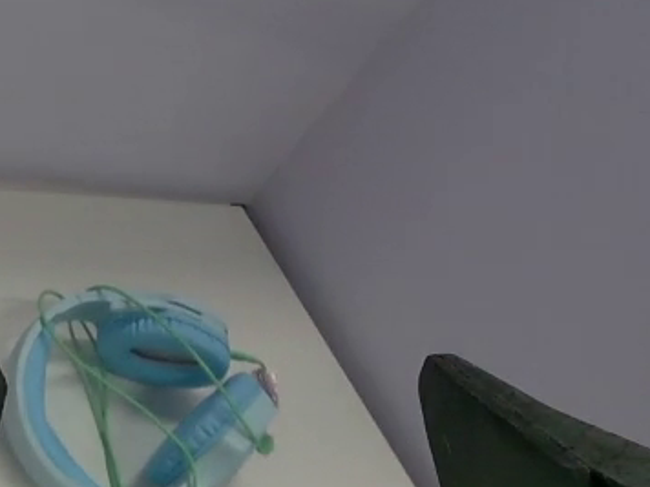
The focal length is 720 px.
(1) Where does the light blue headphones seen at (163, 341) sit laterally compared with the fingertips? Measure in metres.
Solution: About 0.051 m to the left.
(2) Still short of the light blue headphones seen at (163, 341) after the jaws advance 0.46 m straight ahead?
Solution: no
